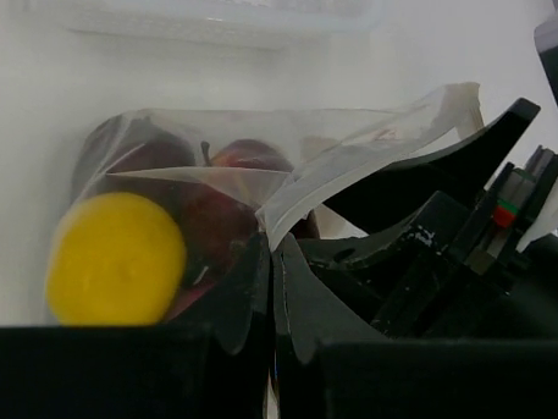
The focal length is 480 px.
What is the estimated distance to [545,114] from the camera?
0.578 metres

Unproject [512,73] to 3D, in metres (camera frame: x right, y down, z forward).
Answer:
(0.280, -0.163, 0.567)

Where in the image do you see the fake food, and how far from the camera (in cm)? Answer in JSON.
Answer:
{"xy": [134, 244], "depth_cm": 24.0}

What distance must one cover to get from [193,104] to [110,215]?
0.163m

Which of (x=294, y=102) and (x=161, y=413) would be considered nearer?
(x=161, y=413)

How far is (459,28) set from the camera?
0.541 meters

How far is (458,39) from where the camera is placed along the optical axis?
0.536 m

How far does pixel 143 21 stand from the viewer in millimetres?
327

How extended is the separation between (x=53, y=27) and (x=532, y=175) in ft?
1.095

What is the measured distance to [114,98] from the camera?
353 millimetres

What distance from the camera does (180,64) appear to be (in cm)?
38.2

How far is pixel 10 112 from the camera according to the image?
320 mm

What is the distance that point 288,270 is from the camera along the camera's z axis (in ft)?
0.360

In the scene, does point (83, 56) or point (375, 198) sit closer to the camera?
point (375, 198)

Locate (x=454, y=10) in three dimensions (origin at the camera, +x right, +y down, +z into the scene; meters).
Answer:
(0.204, -0.231, 0.543)

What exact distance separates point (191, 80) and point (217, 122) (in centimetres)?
4.1

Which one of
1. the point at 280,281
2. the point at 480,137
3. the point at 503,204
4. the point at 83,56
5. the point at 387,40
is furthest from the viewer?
the point at 387,40

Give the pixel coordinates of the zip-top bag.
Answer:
[360,153]

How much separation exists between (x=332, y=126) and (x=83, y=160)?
217 mm
